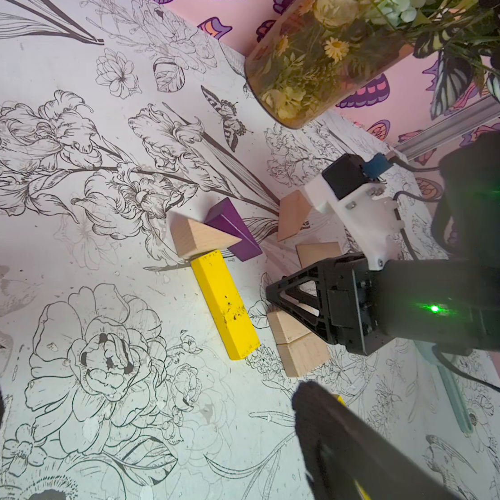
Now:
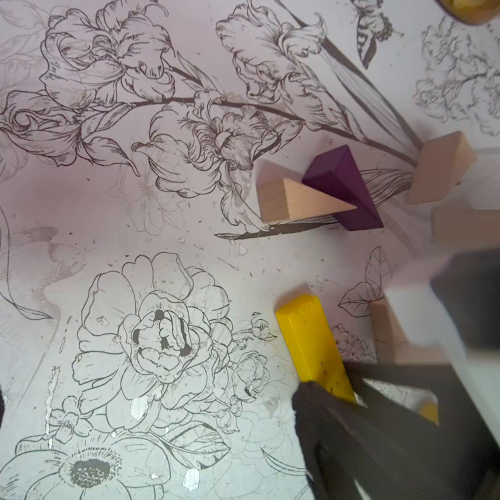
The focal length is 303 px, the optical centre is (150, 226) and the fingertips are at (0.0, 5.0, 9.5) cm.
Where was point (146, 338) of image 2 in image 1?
[93, 360]
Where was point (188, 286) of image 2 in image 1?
[125, 311]
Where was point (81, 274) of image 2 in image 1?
[31, 305]
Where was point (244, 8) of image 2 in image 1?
[146, 110]
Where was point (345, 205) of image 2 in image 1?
[236, 238]
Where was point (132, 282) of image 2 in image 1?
[78, 310]
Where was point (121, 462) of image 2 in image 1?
[77, 488]
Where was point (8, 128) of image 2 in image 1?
out of view
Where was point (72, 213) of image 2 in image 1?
[22, 253]
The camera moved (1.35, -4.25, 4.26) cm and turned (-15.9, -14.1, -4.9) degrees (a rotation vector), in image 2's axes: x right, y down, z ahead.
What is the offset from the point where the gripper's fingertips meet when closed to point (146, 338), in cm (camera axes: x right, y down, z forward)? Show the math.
In image 1: (93, 360)
Lens distortion: small
With the camera's turn undone = (93, 360) rotated by (15.9, 14.1, 4.9) degrees = (163, 265)
Shift in y = 265 - 338 = -73 px
Pixels from centre = 265 - 226 = 39 px
Depth = (focal length * move down - pixels from centre * move ahead) / shift = (303 * (-4.25) - 39 * 4.26) / (-73) = (-1287.75 - 166.14) / (-73) = -1453.89 / (-73) = 19.9 cm
Right of the camera: about -0.2 cm
Down from the camera: about 7.0 cm
From the fingertips = (right, down, depth) - fingertips = (-0.2, 7.0, 19.9) - (0.0, 5.0, 9.5) = (-0.2, 2.0, 10.4) cm
Would closing now pinch that exact spot? no
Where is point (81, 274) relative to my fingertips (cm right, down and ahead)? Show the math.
In image 1: (31, 305)
Lens distortion: small
With the camera's turn undone = (31, 305) rotated by (15.9, 14.1, 4.9) degrees = (111, 210)
Shift in y = 210 - 274 = -64 px
Pixels from centre = 210 - 226 = -16 px
Depth = (focal length * move down - pixels from centre * move ahead) / shift = (303 * (-4.25) - (-16) * 4.26) / (-64) = (-1287.75 - (-68.16)) / (-64) = -1219.59 / (-64) = 19.1 cm
Right of the camera: about -4.3 cm
Down from the camera: about 2.8 cm
From the fingertips = (right, down, depth) - fingertips = (-4.3, 2.8, 19.1) - (0.0, 5.0, 9.5) = (-4.3, -2.2, 9.6) cm
Would closing now pinch that exact spot? no
